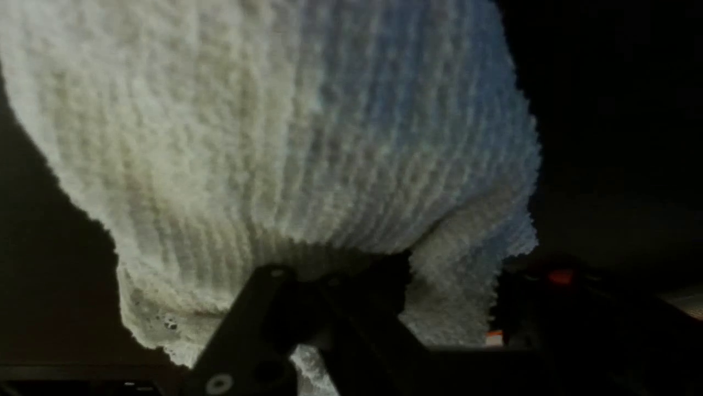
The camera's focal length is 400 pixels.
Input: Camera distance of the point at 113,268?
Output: 20 centimeters.
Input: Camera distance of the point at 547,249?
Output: 20 centimeters.
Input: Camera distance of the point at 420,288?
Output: 13 centimeters.
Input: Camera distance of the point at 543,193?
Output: 17 centimeters.
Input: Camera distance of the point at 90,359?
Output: 28 centimeters.
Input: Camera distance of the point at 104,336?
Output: 26 centimeters.
